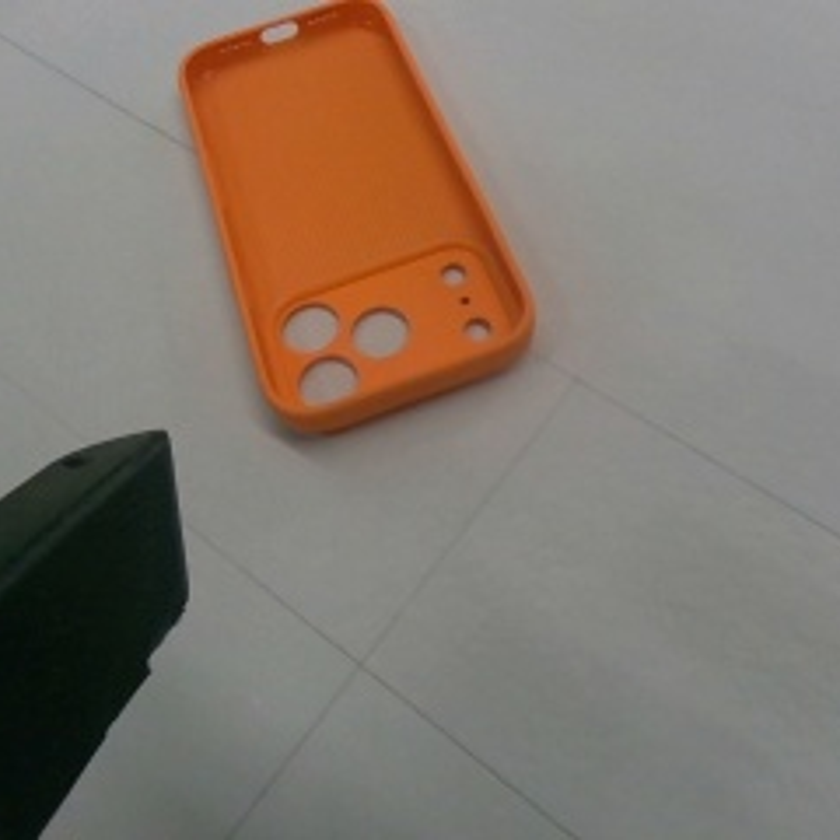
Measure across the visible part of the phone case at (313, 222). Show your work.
Physical span ≈ 7.8 cm
Edge pixels: (226, 252), (469, 171)
Span in the image = sqrt((469 - 226)^2 + (252 - 171)^2) = 256 px
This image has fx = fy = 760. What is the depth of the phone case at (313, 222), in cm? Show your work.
Distance from the camera = focal length * physical span / span in the image = 760 * 7.8 / 256 = 23.2 cm
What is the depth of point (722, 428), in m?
0.201
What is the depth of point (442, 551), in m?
0.193
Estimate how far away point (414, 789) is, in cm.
17.1
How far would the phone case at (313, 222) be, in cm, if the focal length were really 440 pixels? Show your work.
Distance from the camera = focal length * physical span / span in the image = 440 * 7.8 / 256 = 13.4 cm
